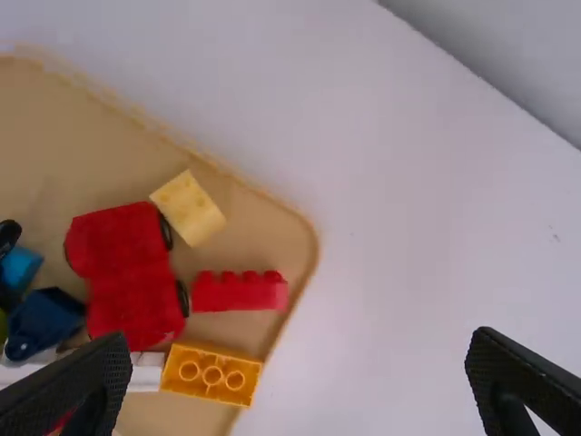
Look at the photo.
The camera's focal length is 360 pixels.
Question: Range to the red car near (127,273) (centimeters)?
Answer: It's roughly 22.6 centimeters from the lens.

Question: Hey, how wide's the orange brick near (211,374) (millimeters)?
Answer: It's about 34 millimeters across.

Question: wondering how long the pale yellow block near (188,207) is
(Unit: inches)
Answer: I make the pale yellow block near (188,207) about 1.9 inches.

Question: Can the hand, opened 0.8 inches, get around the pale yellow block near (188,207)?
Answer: No

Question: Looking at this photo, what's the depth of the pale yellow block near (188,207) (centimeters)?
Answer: 24.7 centimeters from the camera.

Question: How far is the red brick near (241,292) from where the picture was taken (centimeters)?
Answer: About 24.0 centimeters from the camera.

